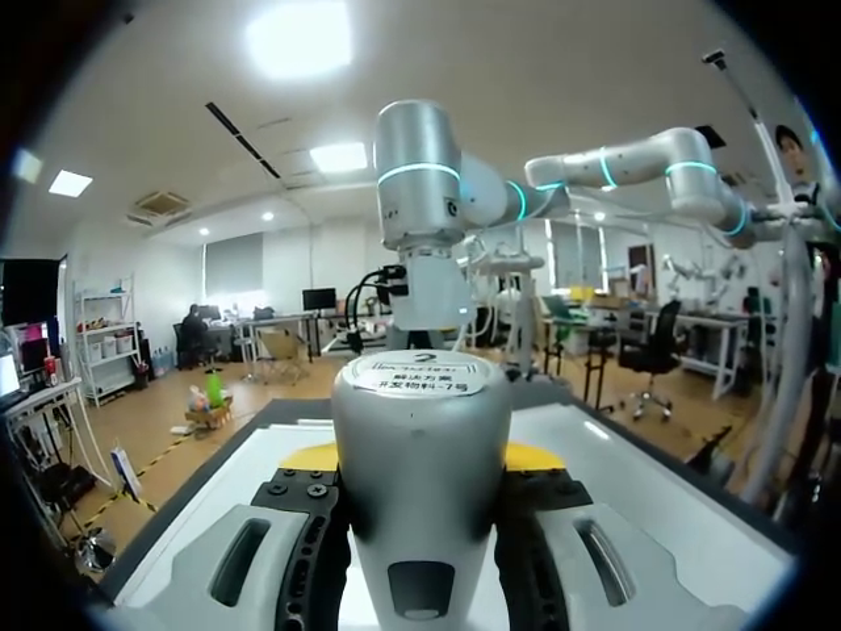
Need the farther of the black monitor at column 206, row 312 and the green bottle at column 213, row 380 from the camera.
black monitor
